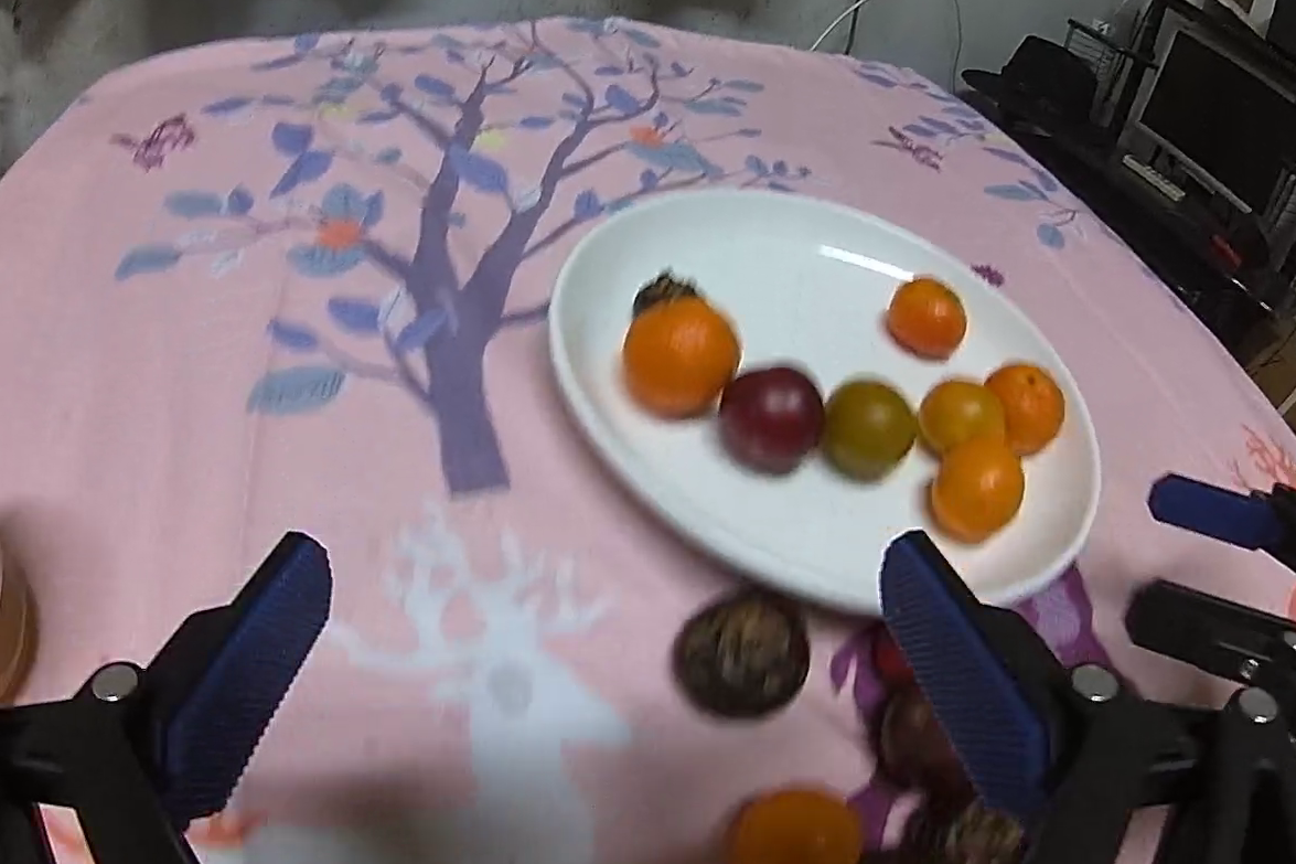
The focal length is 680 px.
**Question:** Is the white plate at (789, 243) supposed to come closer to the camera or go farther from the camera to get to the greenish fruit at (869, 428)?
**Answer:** Closer.

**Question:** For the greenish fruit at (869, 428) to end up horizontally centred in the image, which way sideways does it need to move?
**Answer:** Left.

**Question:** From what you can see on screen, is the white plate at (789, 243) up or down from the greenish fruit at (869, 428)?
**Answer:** Up.

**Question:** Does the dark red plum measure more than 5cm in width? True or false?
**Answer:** False.

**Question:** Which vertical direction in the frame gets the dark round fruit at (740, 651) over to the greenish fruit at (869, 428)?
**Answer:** Up.

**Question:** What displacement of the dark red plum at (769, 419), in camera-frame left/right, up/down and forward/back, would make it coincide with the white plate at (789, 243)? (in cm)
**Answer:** Right: 4.5cm, up: 8.4cm, forward: 13.2cm.

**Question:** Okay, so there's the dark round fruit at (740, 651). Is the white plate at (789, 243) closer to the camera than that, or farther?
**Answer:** Farther.

